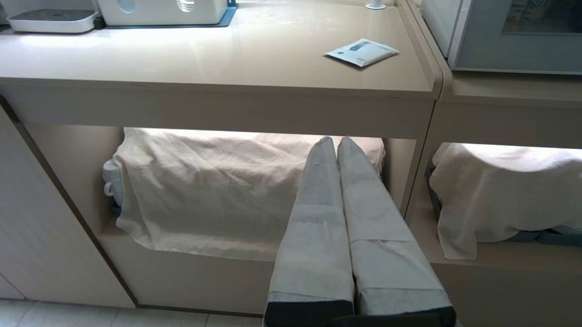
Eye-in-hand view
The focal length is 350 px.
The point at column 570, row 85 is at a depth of 57.3 cm.
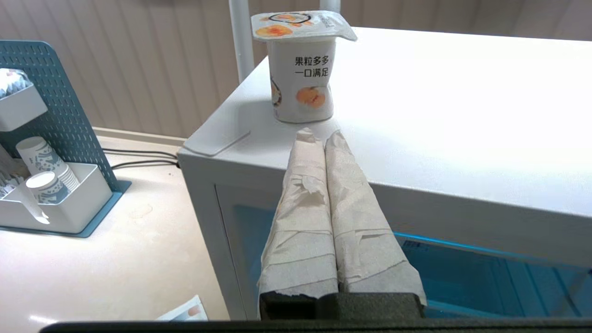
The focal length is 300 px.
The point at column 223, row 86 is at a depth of 84.3 cm.
